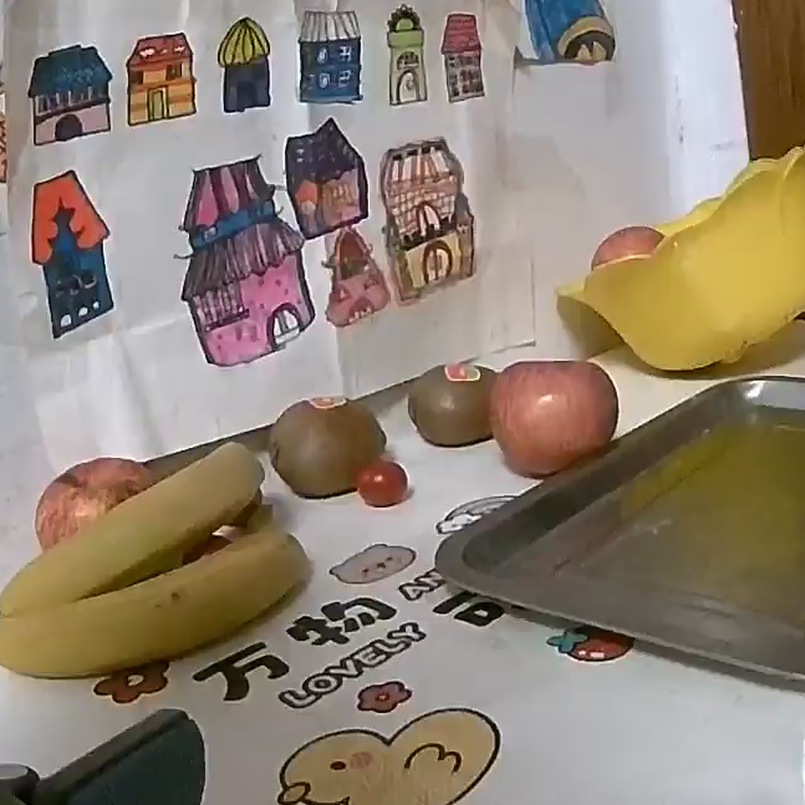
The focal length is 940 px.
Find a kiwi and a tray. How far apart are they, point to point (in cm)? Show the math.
Kiwi: at (324, 442), depth ≈ 49.1 cm
Tray: at (780, 526), depth ≈ 40.8 cm
Difference across the image ≈ 22.4 cm
Depth difference = 49.1 - 40.8 = 8.3 cm
Total distance = √(difference across the image² + depth difference²) = √(22.4² + 8.3²) = 23.9 cm
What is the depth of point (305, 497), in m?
0.506
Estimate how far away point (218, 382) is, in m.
0.491
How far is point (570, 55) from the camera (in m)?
0.661
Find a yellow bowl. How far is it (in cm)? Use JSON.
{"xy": [753, 256], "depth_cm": 55.9}
